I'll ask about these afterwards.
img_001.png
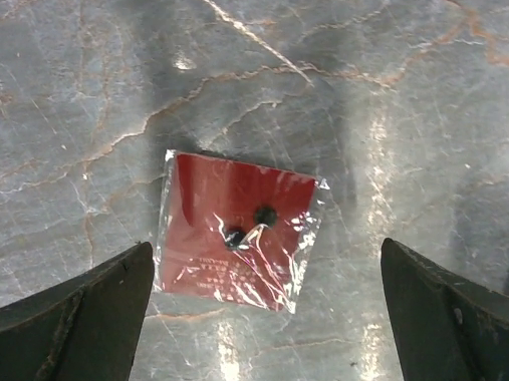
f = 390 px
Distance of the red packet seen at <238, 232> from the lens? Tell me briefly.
Approximately 6.9 inches.
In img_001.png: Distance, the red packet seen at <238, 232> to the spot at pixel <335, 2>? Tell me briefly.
3.9 inches
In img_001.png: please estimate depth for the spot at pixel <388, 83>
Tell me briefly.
Roughly 6.0 inches from the viewpoint.
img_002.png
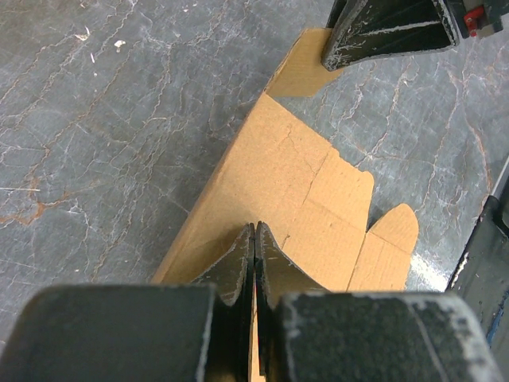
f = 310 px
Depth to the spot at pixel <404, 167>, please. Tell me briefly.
The depth is 12.0 inches.
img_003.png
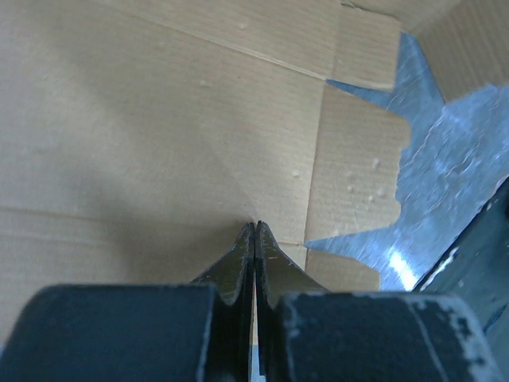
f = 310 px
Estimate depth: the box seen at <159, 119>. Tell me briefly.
Roughly 6.1 inches.
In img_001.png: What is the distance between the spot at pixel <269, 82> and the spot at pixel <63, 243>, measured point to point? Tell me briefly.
Straight line: 4.6 inches.
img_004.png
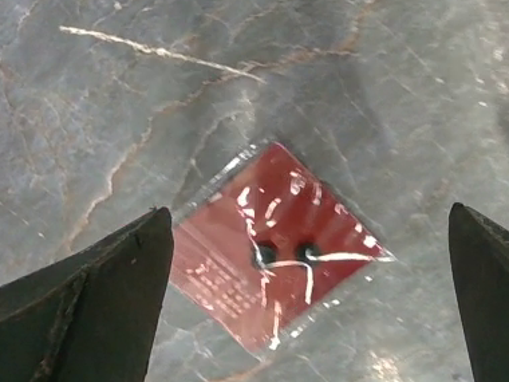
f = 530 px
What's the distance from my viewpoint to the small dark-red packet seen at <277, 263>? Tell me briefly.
I'd say 8.0 inches.
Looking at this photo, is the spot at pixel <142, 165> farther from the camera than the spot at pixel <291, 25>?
yes
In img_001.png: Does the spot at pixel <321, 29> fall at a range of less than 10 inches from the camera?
yes
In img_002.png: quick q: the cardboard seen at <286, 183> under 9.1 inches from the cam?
yes
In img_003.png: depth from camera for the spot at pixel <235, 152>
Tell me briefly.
The spot at pixel <235, 152> sits about 6.5 inches away.
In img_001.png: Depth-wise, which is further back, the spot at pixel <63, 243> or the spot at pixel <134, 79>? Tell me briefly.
Farther: the spot at pixel <63, 243>
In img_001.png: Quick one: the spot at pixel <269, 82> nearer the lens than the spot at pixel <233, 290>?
yes
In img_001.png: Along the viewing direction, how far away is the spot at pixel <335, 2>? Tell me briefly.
That's 5.6 inches.
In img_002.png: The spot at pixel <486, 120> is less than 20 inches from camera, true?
yes
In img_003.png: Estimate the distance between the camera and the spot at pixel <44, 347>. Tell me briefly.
It's about 1.2 inches away.
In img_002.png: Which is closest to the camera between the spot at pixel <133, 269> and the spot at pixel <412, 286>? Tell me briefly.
The spot at pixel <133, 269> is in front.
